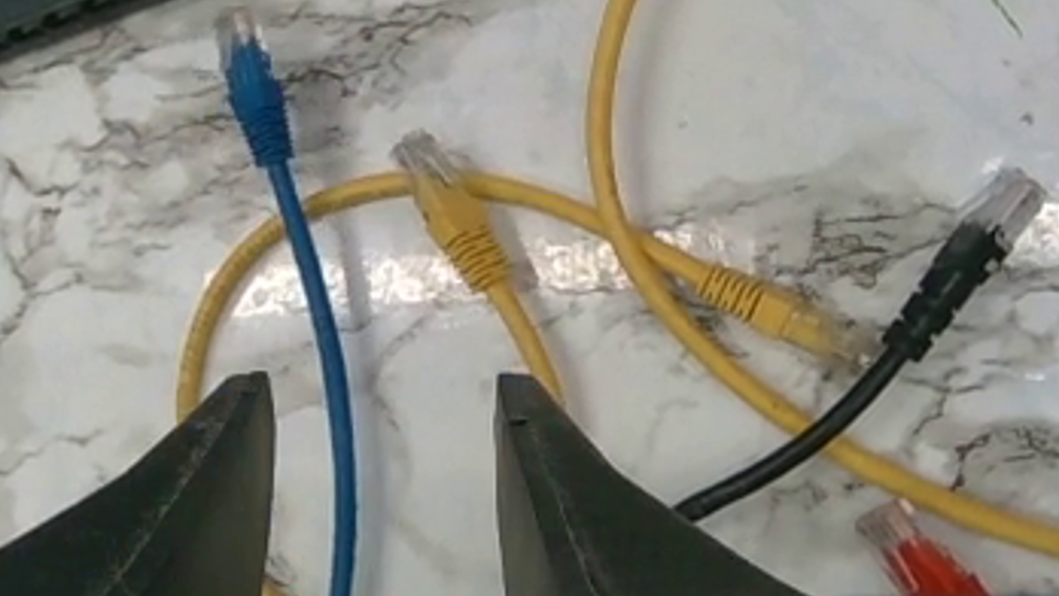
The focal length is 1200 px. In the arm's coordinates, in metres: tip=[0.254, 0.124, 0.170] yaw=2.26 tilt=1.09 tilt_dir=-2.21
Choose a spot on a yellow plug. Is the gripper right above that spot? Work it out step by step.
Yellow plug: pixel (457, 214)
Spot straight below the gripper: (675, 422)
Gap right in the image ≈ -0.049 m
Gap up in the image ≈ 0.054 m
Image right, in the arm's axes = (cos(yaw), sin(yaw)) = (cos(2.26), sin(2.26)) = (-0.636, 0.772)
Image up, in the arm's axes = (-sin(yaw), cos(yaw)) = (-0.772, -0.636)
Move = gap right * image right + gap up * image up = -0.049 * (-0.636, 0.772) + 0.054 * (-0.772, -0.636) = (-0.011, -0.072) m
Goal = tip + move = (0.254, 0.124) + (-0.011, -0.072) = (0.243, 0.052) m
Distance to move = sqrt((-0.011)^2 + (-0.072)^2) = 0.073 m
Lined up (within 0.02 m)? 0.073 >= 0.02, so no
